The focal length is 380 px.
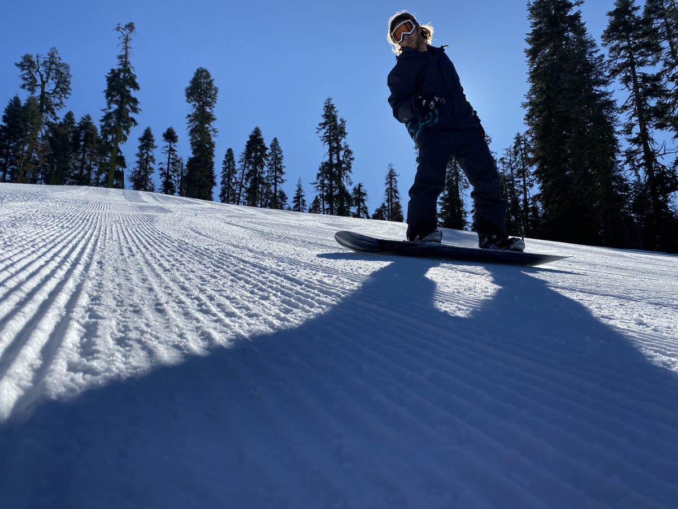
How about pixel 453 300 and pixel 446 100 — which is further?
pixel 446 100

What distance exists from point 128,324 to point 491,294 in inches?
43.9

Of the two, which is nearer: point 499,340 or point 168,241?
point 499,340

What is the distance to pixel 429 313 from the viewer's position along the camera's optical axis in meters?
1.03

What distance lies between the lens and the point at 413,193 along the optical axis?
2799mm

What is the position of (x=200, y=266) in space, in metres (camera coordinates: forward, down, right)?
(1.57, 0.05, -0.58)

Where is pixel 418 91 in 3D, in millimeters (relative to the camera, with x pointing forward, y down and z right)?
(2982, -1296, 631)

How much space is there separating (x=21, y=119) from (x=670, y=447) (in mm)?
46035

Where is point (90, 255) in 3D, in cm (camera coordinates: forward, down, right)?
(163, 0, -108)

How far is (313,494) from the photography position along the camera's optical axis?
0.38 metres

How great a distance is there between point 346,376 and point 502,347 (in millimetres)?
358

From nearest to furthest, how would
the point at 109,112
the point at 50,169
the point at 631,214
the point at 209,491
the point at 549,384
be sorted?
the point at 209,491 → the point at 549,384 → the point at 631,214 → the point at 109,112 → the point at 50,169

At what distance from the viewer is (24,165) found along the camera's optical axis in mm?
30766

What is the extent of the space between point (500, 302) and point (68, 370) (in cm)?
112

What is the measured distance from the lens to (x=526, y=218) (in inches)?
1165

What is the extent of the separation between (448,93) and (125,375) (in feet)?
9.71

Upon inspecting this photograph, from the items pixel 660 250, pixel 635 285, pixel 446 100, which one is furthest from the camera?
pixel 660 250

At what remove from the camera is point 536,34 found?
827 inches

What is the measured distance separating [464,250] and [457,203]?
26.1 metres

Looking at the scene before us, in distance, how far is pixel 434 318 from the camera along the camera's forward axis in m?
0.98

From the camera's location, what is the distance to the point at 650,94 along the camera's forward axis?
632 inches

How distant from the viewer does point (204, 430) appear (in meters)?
0.47

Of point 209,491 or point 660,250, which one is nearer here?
point 209,491
